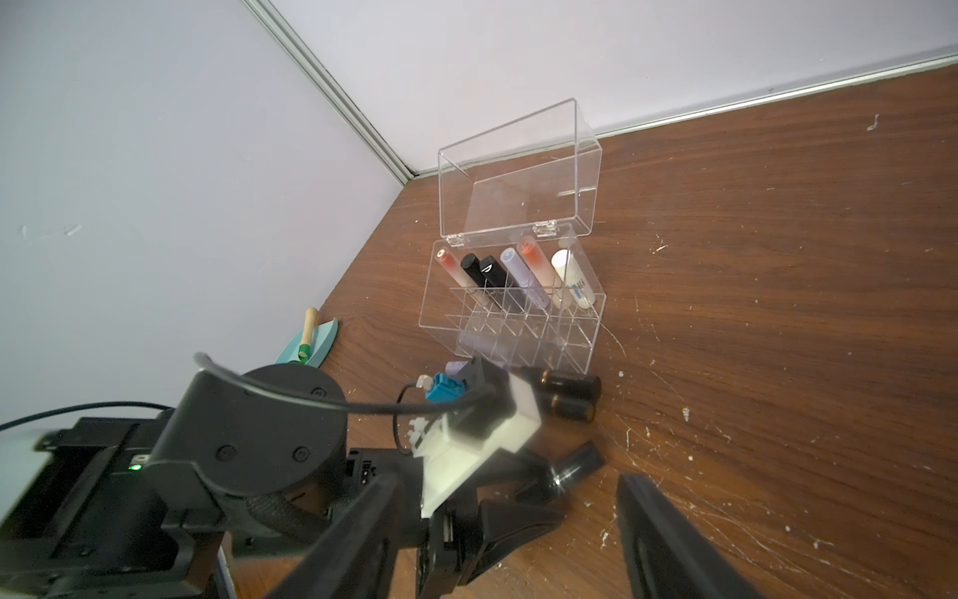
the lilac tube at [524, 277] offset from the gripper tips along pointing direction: 0.260 m
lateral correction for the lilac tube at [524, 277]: Right
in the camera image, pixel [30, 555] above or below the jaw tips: Below
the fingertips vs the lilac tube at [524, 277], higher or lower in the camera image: Lower
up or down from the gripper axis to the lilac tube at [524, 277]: Down
